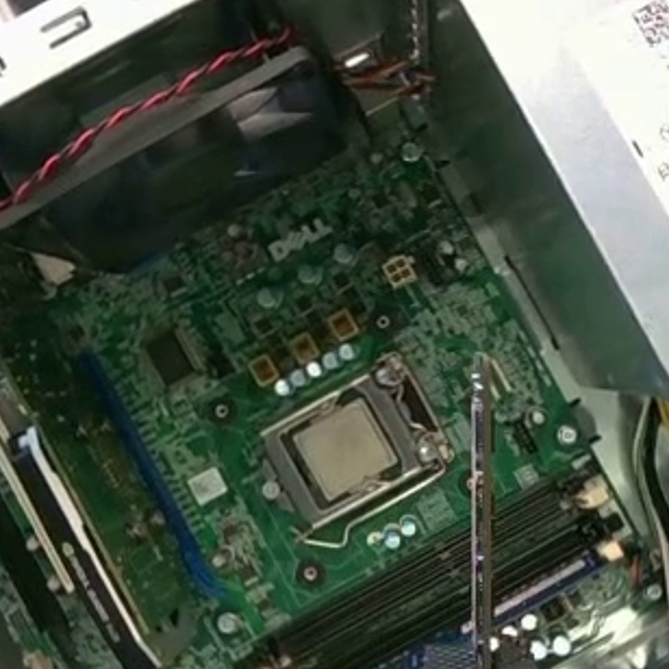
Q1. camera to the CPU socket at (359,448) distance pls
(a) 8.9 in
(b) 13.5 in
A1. (b)

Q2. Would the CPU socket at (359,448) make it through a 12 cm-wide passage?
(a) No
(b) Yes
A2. (b)

